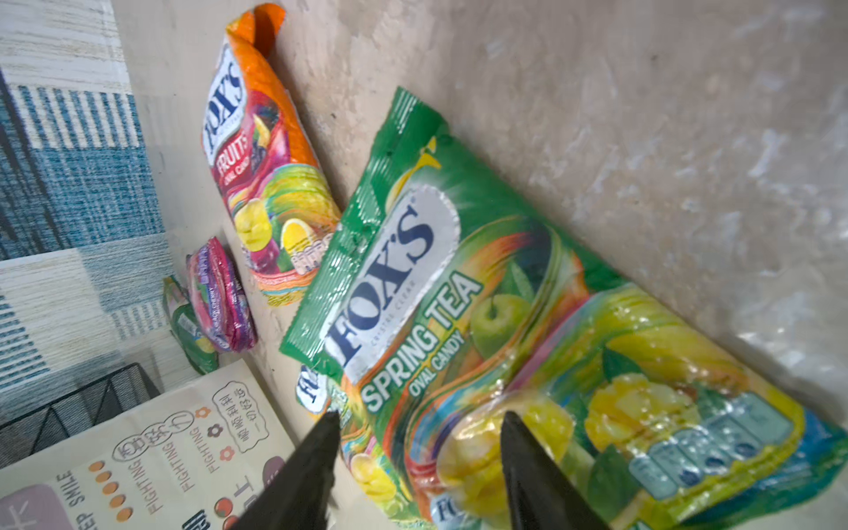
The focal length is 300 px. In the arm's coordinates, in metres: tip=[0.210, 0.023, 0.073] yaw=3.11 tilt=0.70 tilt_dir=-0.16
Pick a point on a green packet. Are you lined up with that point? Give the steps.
Green packet: pixel (466, 317)
Where the gripper would land, going straight down: (453, 390)
Error right in the image ≈ -0.001 m
Error up in the image ≈ 0.024 m
Image right, in the arm's axes = (cos(yaw), sin(yaw)) = (cos(3.11), sin(3.11)) = (-1.000, 0.032)
Image up, in the arm's axes = (-sin(yaw), cos(yaw)) = (-0.032, -1.000)
Move = error right · image right + error up · image up = -0.001 · (-1.000, 0.032) + 0.024 · (-0.032, -1.000) = (0.000, -0.024) m
Goal = tip + move = (0.210, 0.023) + (0.000, -0.024) = (0.210, -0.001) m
Length of the move = √(0.000² + (-0.024)²) = 0.024 m
Lined up (within 0.02 m)? 0.024 ≥ 0.02, so no
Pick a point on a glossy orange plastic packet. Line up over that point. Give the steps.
Glossy orange plastic packet: pixel (260, 157)
Where the gripper would land, going straight down: (453, 390)
Error right in the image ≈ -0.140 m
Error up in the image ≈ 0.070 m
Image right, in the arm's axes = (cos(yaw), sin(yaw)) = (cos(3.11), sin(3.11)) = (-1.000, 0.032)
Image up, in the arm's axes = (-sin(yaw), cos(yaw)) = (-0.032, -1.000)
Move = error right · image right + error up · image up = -0.140 · (-1.000, 0.032) + 0.070 · (-0.032, -1.000) = (0.138, -0.074) m
Goal = tip + move = (0.210, 0.023) + (0.138, -0.074) = (0.348, -0.051) m
Length of the move = √(0.138² + (-0.074)²) = 0.157 m
Lined up already (within 0.02 m)? 0.157 ≥ 0.02, so no
